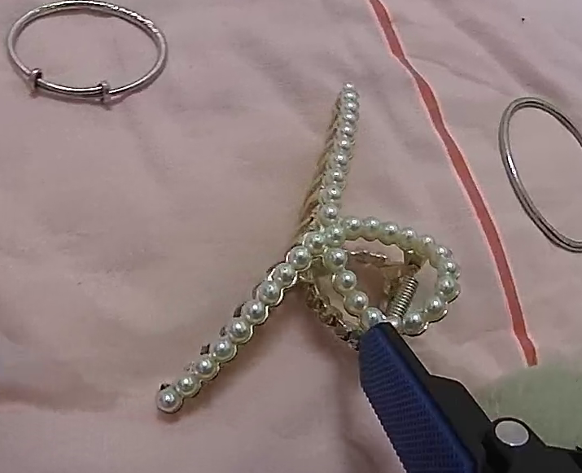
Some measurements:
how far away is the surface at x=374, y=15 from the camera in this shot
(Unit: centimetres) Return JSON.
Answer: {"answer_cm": 19.1}
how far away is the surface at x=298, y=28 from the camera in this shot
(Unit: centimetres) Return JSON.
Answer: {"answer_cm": 17.5}
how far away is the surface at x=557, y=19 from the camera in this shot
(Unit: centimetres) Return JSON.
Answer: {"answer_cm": 24.9}
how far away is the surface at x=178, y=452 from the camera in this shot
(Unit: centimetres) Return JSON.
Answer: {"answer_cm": 11.5}
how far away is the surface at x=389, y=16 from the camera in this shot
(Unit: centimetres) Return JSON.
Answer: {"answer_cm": 19.4}
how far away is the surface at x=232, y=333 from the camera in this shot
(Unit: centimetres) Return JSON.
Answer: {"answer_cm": 12.4}
